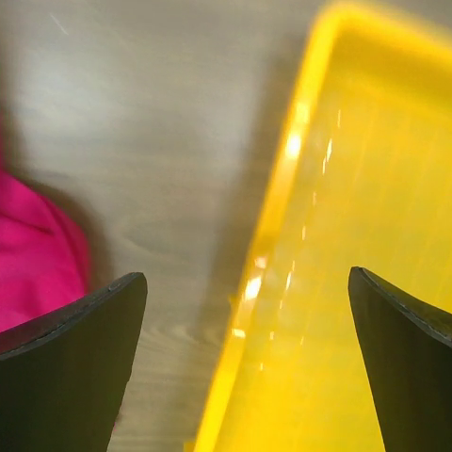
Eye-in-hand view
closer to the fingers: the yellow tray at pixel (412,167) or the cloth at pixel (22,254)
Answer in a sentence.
For the yellow tray versus the cloth, the item nearer the tool tip is the cloth.
